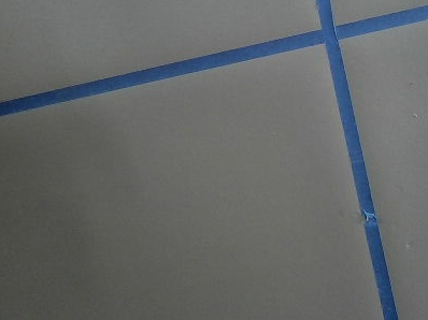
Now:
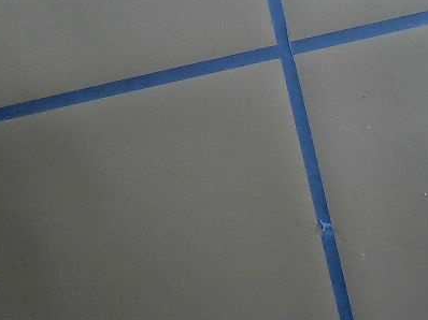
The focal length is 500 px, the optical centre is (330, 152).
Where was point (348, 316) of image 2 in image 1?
[391, 308]
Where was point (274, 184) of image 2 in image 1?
[317, 172]
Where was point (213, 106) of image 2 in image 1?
[256, 92]
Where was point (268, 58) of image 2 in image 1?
[312, 43]
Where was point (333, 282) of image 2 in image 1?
[377, 274]
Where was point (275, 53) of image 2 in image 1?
[320, 37]
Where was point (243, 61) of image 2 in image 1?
[287, 46]
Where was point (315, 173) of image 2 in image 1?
[359, 161]
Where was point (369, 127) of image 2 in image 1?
[416, 114]
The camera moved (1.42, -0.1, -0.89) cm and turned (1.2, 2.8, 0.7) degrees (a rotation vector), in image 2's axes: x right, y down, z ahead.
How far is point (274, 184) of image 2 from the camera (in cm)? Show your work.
Match in image 1: (317, 172)
Lens distortion: small
With the camera's turn undone = (317, 172) rotated by (-1.2, -2.8, -0.7) degrees = (293, 183)
Parallax in x = 293 - 274 = 19 px
Pixels from centre = 293 - 330 = -37 px
Depth = (focal length * move right - pixels from centre * move ahead) / parallax = (500 * 1.42 - (-37) * (-0.89)) / 19 = (710 - 32.93) / 19 = 677.07 / 19 = 35.6 cm
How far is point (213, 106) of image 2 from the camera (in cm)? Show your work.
Match in image 1: (256, 92)
Lens distortion: small
With the camera's turn undone = (256, 92) rotated by (-1.2, -2.8, -0.7) degrees = (230, 103)
Parallax in x = 230 - 213 = 17 px
Pixels from centre = 230 - 330 = -100 px
Depth = (focal length * move right - pixels from centre * move ahead) / parallax = (500 * 1.42 - (-100) * (-0.89)) / 17 = (710 - 89) / 17 = 621 / 17 = 36.5 cm
